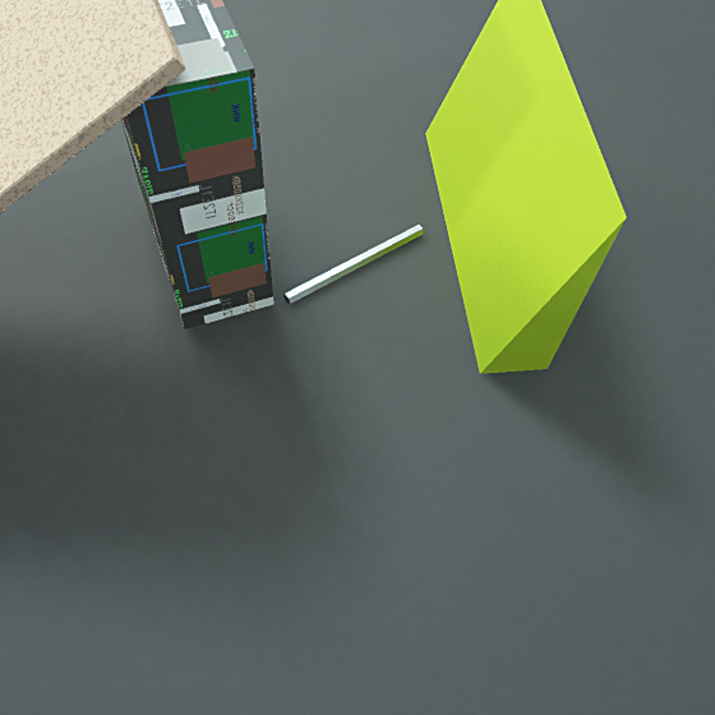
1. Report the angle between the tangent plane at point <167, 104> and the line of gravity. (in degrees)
0°
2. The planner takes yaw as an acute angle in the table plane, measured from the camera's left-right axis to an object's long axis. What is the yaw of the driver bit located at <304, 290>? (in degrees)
35°
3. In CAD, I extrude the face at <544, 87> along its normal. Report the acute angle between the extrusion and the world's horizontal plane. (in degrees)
17°
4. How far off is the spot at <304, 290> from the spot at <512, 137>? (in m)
0.09 metres
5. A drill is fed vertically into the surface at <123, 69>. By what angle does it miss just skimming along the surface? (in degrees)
60°
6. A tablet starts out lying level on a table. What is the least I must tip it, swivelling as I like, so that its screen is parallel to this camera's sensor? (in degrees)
32°
